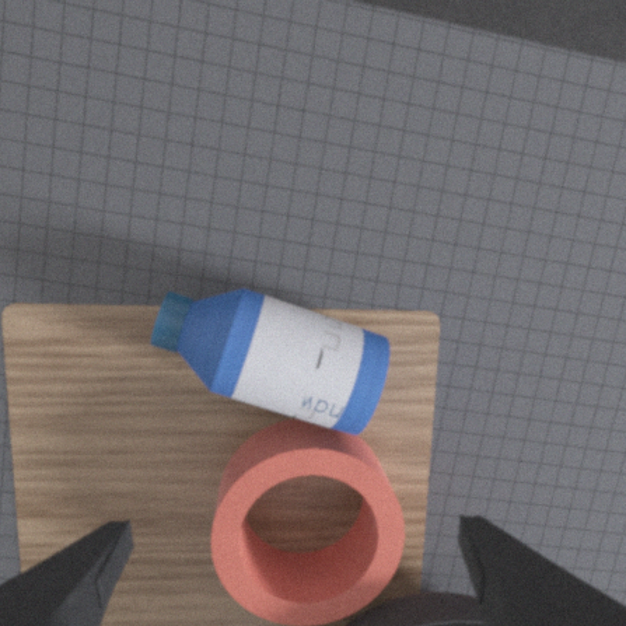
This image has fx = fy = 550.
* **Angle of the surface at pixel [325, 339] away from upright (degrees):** 45 degrees
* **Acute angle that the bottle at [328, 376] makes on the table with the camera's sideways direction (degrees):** 19 degrees
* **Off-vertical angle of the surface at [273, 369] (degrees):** 88 degrees
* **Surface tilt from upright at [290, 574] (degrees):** 0 degrees
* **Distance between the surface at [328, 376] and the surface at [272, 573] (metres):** 0.13 metres
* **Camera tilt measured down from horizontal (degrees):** 80 degrees
